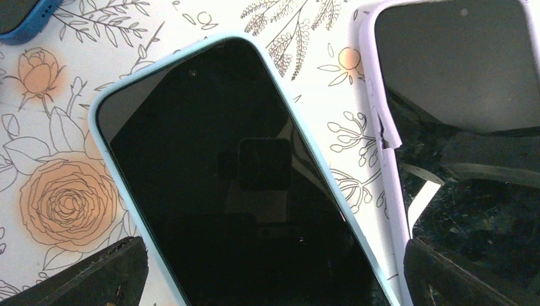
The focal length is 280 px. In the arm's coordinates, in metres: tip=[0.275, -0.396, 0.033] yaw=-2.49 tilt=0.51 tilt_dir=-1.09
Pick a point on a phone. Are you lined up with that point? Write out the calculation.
Phone: pixel (252, 234)
Spot straight below the gripper: (272, 240)
Error right in the image ≈ -0.008 m
Error up in the image ≈ 0.002 m
Image right, in the arm's axes = (cos(yaw), sin(yaw)) = (cos(-2.49), sin(-2.49)) = (-0.795, -0.606)
Image up, in the arm's axes = (-sin(yaw), cos(yaw)) = (0.606, -0.795)
Move = error right × image right + error up × image up = -0.008 × (-0.795, -0.606) + 0.002 × (0.606, -0.795) = (0.008, 0.003) m
Goal = tip + move = (0.275, -0.396) + (0.008, 0.003) = (0.283, -0.393) m
Length of the move = √(0.008² + 0.003²) = 0.009 m
Lined up (within 0.02 m)? 0.009 < 0.02, so yes
